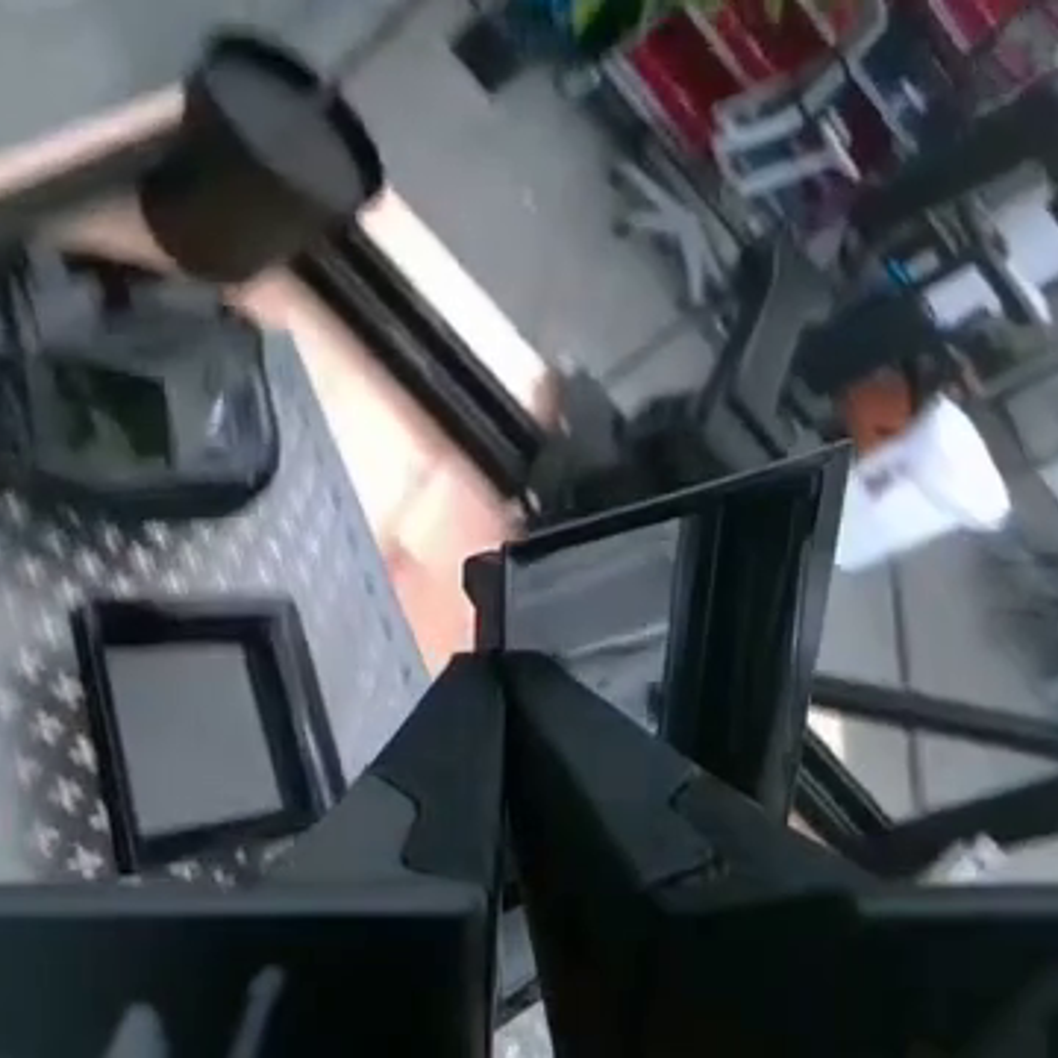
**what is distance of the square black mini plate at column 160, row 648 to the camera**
I'd say 23.3 centimeters.

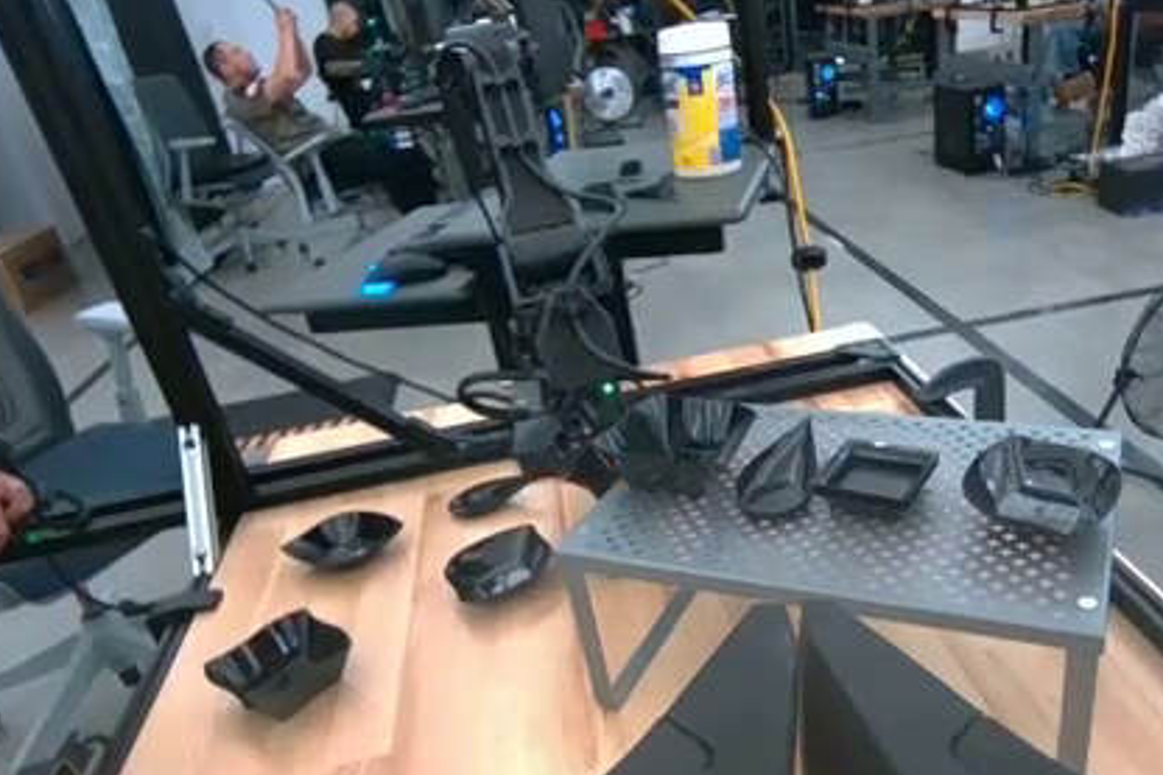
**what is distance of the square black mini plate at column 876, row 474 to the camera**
I'd say 56.7 centimeters.

